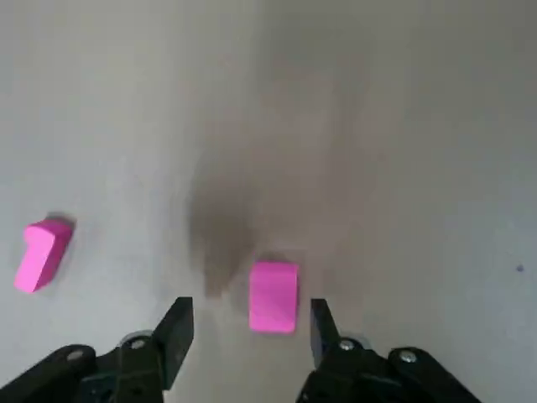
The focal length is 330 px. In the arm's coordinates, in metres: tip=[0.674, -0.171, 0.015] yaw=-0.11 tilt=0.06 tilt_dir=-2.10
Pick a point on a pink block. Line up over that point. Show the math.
Pink block: at (273, 279)
Where the gripper would land: (252, 311)
Offset right in the picture ≈ 0.010 m
Offset up in the picture ≈ 0.017 m
Picture right, in the arm's axes = (cos(yaw), sin(yaw)) = (cos(-0.11), sin(-0.11)) = (0.994, -0.110)
Picture up, in the arm's axes = (-sin(yaw), cos(yaw)) = (0.110, 0.994)
Move = offset right × picture right + offset up × picture up = 0.010 × (0.994, -0.110) + 0.017 × (0.110, 0.994) = (0.012, 0.016) m
Target = tip + move = (0.674, -0.171) + (0.012, 0.016) = (0.686, -0.155) m
Distance to move = √(0.012² + 0.016²) = 0.02000 m
Lined up to begin with (within 0.02 m)? 0.02000 ≥ 0.02, so no
